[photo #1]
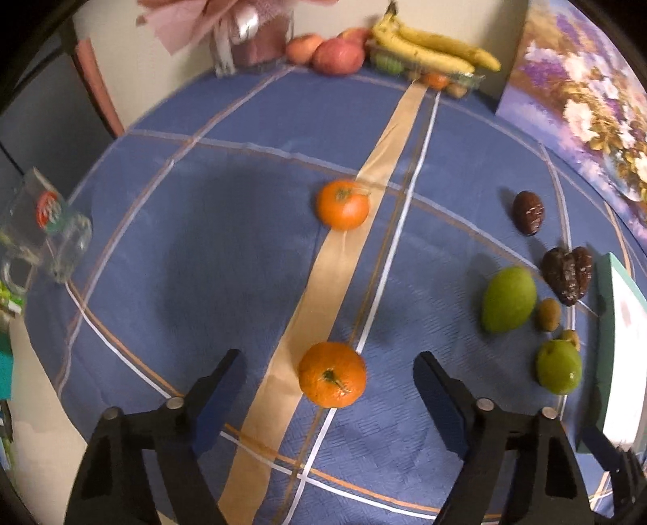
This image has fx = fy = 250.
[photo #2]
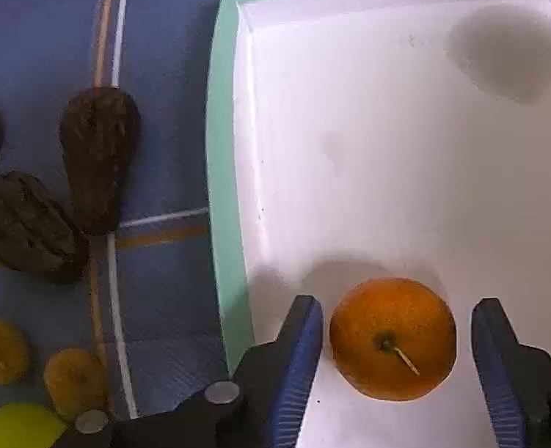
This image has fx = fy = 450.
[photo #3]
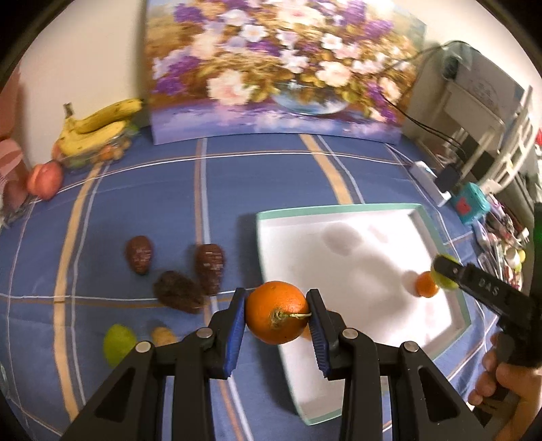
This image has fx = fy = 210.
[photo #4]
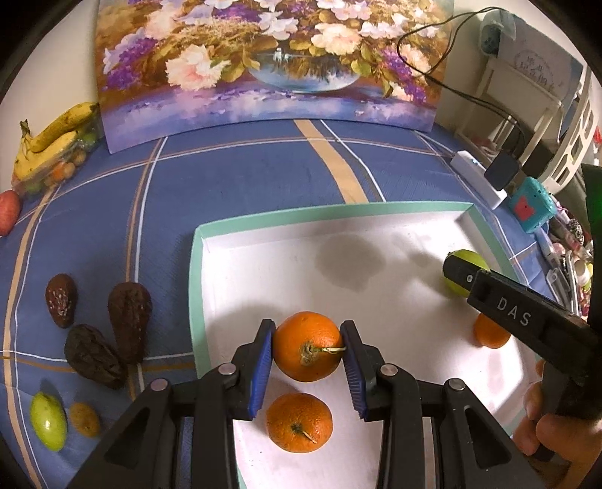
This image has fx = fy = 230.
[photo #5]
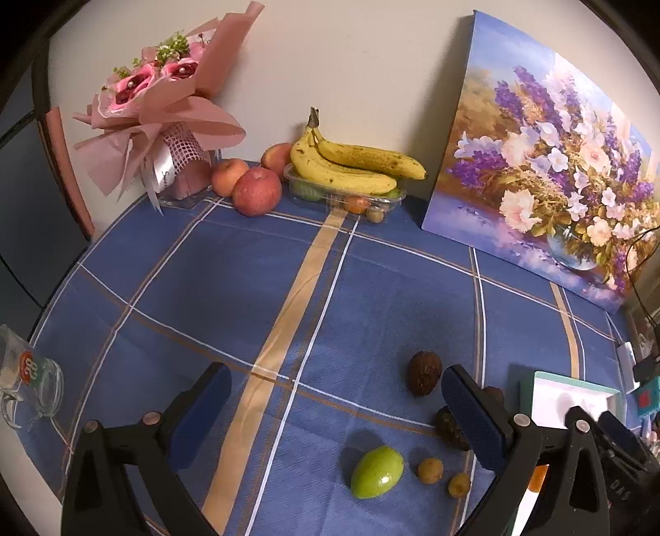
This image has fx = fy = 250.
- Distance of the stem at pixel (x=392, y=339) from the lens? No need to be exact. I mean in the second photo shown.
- 4 inches
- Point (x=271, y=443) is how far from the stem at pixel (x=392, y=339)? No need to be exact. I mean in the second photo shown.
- 2 inches
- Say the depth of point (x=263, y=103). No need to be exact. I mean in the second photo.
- 7 inches
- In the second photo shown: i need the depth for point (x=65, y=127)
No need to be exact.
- 6 inches
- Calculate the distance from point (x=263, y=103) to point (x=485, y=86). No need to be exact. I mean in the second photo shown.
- 3 inches
